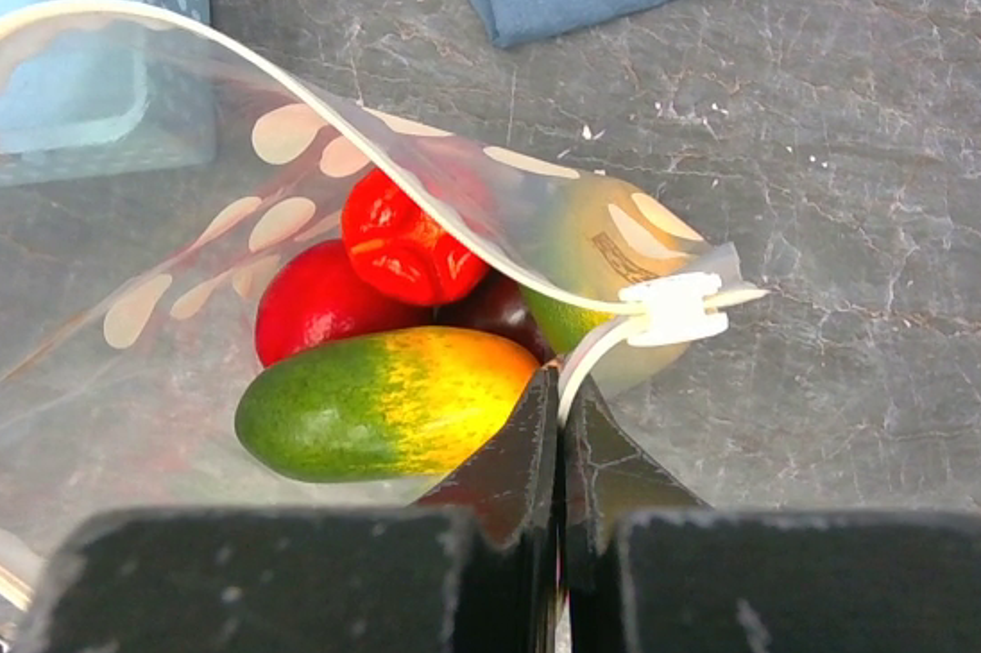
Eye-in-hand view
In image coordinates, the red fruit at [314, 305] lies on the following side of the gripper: left.
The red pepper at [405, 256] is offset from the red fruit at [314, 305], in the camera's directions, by 43 millimeters to the right, 19 millimeters up and 19 millimeters back.
